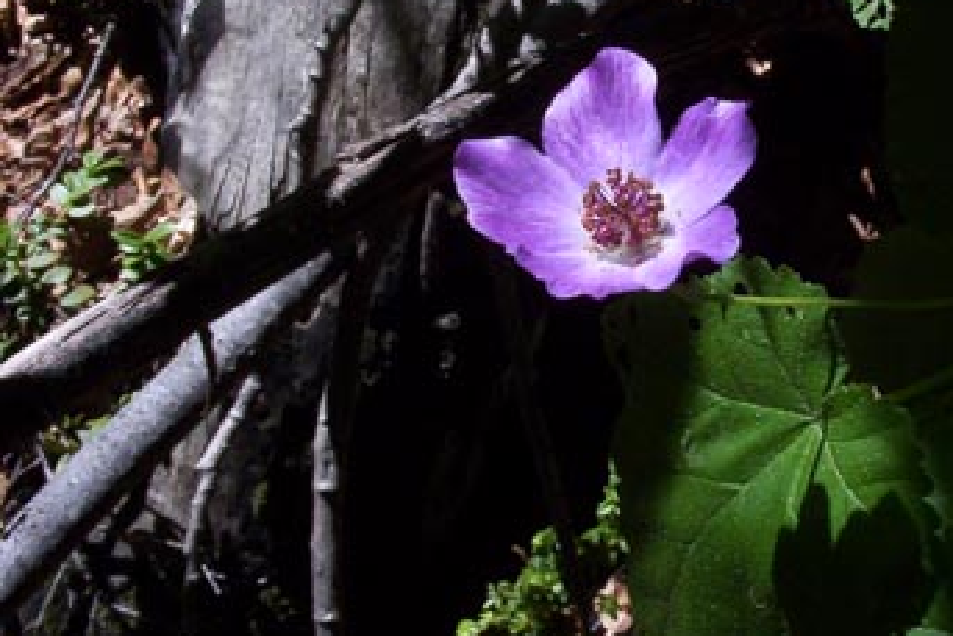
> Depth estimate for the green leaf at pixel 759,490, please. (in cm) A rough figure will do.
about 35 cm
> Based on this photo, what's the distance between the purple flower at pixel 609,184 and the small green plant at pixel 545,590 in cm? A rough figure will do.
about 12 cm
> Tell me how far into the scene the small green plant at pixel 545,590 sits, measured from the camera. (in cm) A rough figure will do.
about 47 cm
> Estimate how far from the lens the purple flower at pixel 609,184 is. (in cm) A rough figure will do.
about 40 cm
